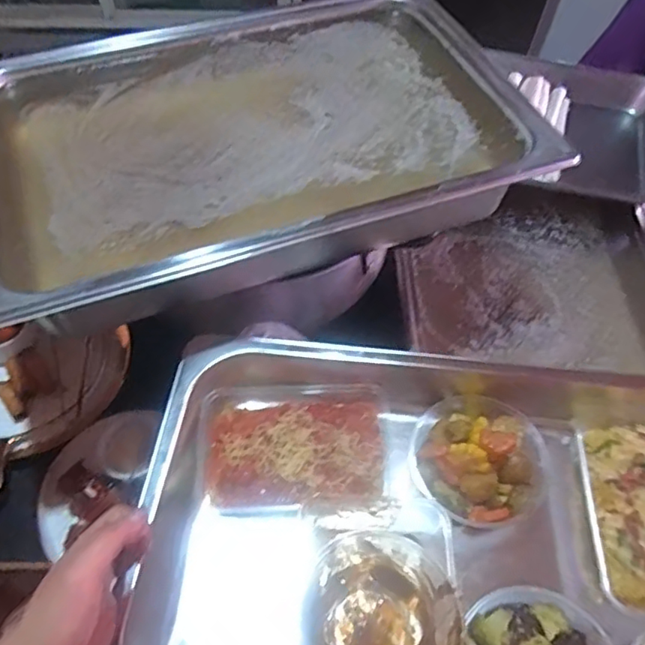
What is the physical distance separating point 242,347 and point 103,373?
25.5cm

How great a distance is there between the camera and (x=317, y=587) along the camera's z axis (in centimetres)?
45.9

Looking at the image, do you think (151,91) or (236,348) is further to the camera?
(151,91)

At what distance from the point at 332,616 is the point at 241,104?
49.7 cm

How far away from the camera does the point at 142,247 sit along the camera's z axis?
0.490 m

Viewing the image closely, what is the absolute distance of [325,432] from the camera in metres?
0.525

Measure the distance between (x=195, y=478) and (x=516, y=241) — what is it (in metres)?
0.525

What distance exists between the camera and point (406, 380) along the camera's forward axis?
58.2 centimetres

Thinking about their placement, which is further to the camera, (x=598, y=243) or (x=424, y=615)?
(x=598, y=243)

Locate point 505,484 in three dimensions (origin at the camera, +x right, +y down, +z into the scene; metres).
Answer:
(0.159, 0.141, 0.500)

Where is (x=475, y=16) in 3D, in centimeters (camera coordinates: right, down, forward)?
(40.8, -81.6, 154.7)

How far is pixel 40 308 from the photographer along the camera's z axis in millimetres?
433

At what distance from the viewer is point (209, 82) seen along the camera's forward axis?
61.8 cm

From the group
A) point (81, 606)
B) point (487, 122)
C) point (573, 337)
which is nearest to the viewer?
point (81, 606)

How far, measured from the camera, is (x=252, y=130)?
58.0cm

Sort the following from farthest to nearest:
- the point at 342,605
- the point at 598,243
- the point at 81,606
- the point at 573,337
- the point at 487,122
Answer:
1. the point at 598,243
2. the point at 573,337
3. the point at 487,122
4. the point at 342,605
5. the point at 81,606

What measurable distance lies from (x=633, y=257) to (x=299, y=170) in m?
0.561

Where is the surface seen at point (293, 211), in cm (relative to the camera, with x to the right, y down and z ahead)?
(-2.7, -10.2, 52.4)

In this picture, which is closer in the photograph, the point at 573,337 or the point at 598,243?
the point at 573,337

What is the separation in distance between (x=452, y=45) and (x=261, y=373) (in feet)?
1.449

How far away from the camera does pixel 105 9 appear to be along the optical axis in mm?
1488

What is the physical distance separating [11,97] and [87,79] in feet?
0.274

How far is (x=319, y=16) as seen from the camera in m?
0.681
